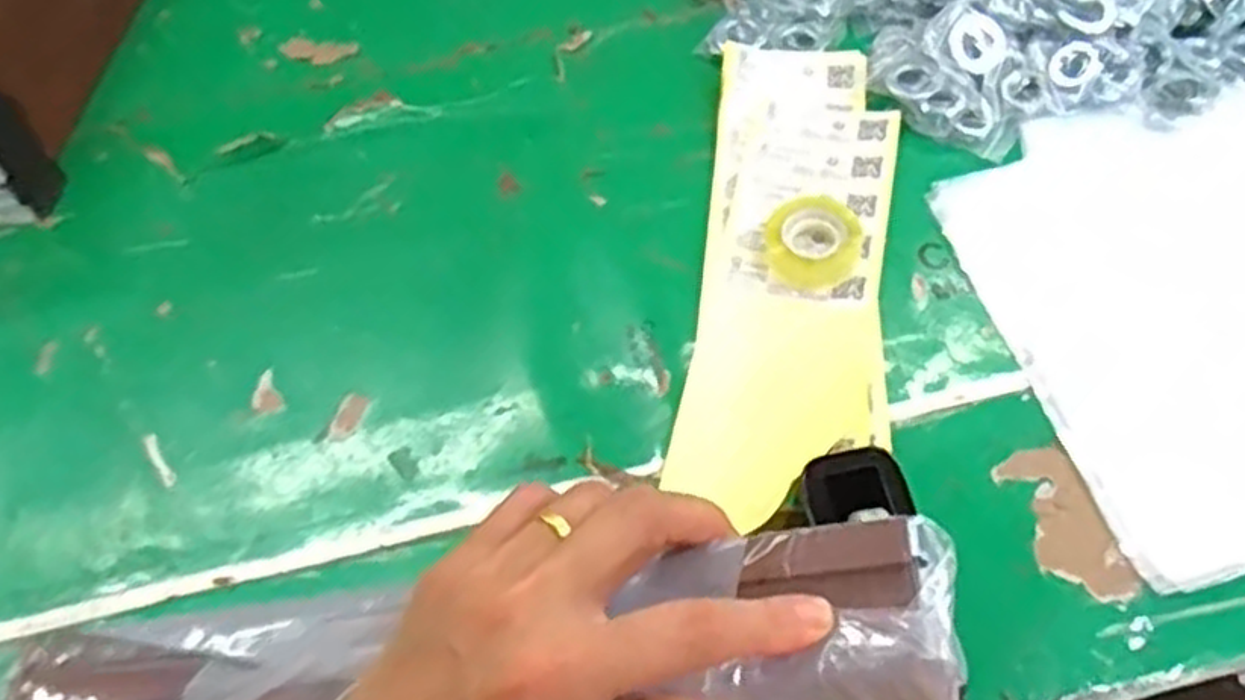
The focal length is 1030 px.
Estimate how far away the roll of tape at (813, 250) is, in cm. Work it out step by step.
Edges: (763, 242), (863, 242)
True size ≈ 5.5 cm
Size in pixels = 863 − 763 = 100 px
Distance = focal length × true size / size in pixels = 1030 × 5.5 / 100 = 56.6 cm
